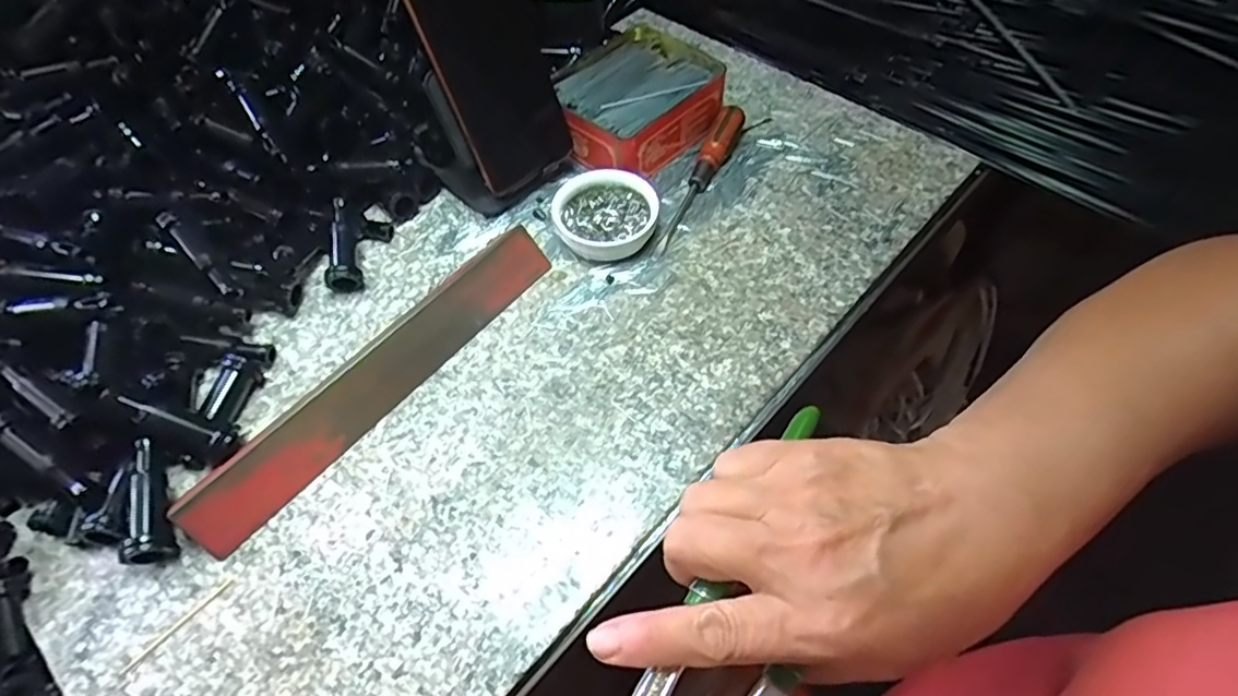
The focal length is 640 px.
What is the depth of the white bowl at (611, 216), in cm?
45.4
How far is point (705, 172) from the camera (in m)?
0.466
